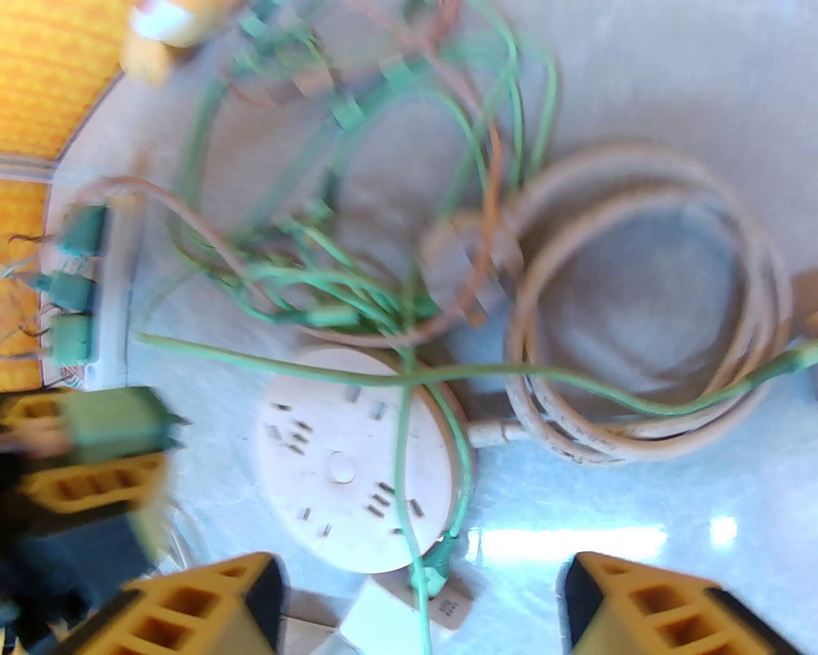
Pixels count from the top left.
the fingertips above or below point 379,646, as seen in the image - above
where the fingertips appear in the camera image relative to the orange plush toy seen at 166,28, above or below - below
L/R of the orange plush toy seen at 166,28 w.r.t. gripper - left
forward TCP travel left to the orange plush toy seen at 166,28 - 233 mm
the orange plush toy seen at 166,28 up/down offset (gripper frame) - 206 mm up
